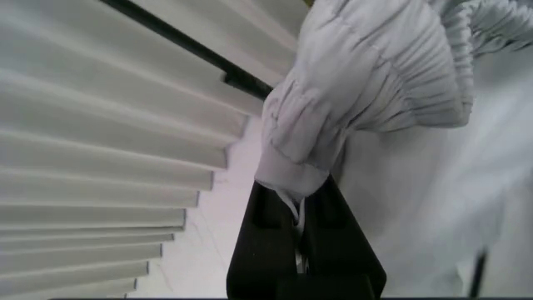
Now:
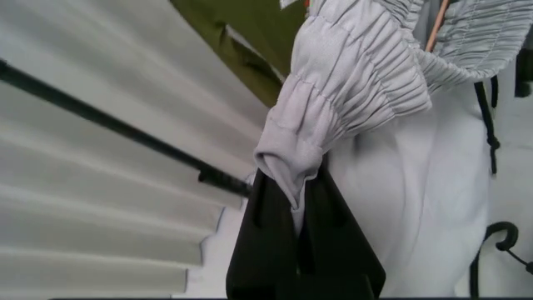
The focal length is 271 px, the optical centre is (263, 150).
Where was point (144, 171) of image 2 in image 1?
[168, 73]
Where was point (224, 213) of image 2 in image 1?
[249, 122]
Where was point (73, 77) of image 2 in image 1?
out of view
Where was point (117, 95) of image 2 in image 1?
out of view
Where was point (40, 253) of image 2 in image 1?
[81, 146]
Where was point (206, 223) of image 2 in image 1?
[231, 130]
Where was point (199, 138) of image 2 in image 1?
[224, 40]
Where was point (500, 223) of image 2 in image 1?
out of view
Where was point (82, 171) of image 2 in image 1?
[108, 70]
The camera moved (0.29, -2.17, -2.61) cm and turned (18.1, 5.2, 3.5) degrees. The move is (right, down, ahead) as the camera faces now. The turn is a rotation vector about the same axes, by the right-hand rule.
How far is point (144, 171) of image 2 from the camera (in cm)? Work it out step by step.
Same point in image 1: (168, 73)
Lens distortion: small
Corrected for the turn = (168, 73) rotated by (-18.1, -5.2, -3.5) degrees = (141, 166)
Shift in y = 166 − 171 = -5 px, too small to triangulate
Depth by eye ≈ 111.2 cm
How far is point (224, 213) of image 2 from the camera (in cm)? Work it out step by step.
Same point in image 1: (249, 122)
Lens distortion: small
Corrected for the turn = (249, 122) rotated by (-18.1, -5.2, -3.5) degrees = (224, 210)
Shift in y = 210 − 213 = -3 px, too small to triangulate
Depth by eye ≈ 152.4 cm
